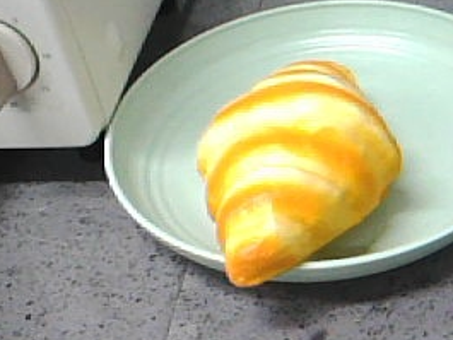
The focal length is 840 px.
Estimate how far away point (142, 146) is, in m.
0.402
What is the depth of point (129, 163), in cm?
38.7
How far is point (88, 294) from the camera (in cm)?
35.6
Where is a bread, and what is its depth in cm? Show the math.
Position in the image: (300, 156)
Endpoints: (213, 215), (377, 110)
Apparent size = √((377 - 213)² + (215 - 110)²) = 195 px
Actual size ≈ 7.7 cm
Distance = focal length · actual size / apparent size = 840 · 7.7 / 195 = 33.2 cm
